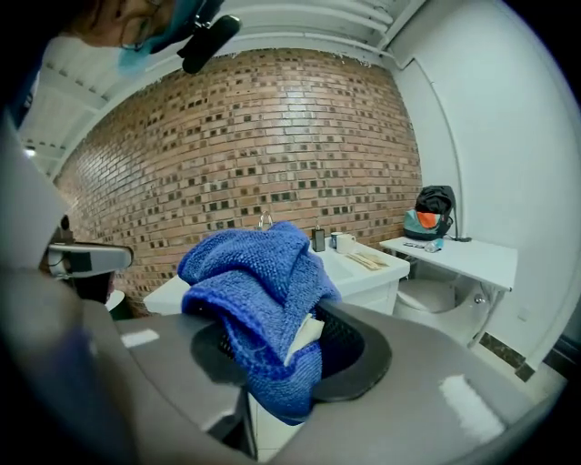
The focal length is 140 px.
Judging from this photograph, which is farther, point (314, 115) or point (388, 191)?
point (388, 191)

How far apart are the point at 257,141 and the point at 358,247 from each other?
0.86 meters

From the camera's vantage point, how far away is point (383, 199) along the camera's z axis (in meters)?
0.88

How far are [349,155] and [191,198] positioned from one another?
1.07 meters

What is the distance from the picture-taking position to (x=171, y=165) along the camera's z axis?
69.9 cm

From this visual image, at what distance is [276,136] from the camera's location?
0.75 m

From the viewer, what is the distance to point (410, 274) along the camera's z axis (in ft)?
3.00

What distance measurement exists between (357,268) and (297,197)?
0.53 metres

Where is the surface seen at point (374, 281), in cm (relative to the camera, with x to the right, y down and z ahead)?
(27.5, 16.3, 39.7)

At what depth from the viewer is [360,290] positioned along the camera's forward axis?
39.3 centimetres

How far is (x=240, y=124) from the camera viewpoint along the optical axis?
2.322 ft

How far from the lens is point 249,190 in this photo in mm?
784

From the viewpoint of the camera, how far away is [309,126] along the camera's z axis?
0.75 metres

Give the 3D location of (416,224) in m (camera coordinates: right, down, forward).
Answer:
(0.797, -0.050, 0.681)

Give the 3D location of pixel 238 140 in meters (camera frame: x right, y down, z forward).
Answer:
(-0.322, -0.565, 0.727)

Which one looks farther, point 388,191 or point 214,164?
point 388,191

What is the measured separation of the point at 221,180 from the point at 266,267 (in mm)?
866

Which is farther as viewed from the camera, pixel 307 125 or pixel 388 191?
pixel 388 191

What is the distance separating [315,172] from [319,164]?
6.0 centimetres

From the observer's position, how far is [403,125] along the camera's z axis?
80.7cm

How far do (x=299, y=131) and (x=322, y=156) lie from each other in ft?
0.71
